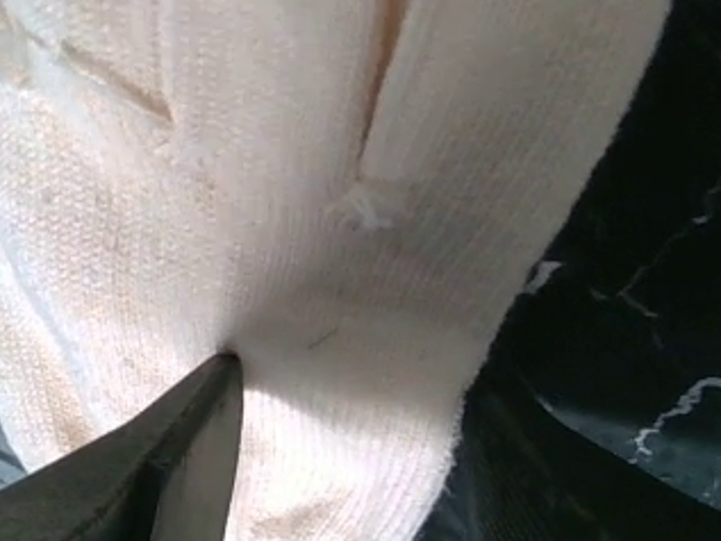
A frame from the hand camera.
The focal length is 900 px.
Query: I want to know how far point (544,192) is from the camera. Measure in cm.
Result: about 11.1 cm
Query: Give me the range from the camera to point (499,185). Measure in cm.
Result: about 11.2 cm
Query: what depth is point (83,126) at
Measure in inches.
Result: about 5.4 in
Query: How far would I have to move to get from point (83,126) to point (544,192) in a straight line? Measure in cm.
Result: about 7.1 cm
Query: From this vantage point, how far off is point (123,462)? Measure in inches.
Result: about 3.8 in
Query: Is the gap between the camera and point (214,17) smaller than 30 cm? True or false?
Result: true
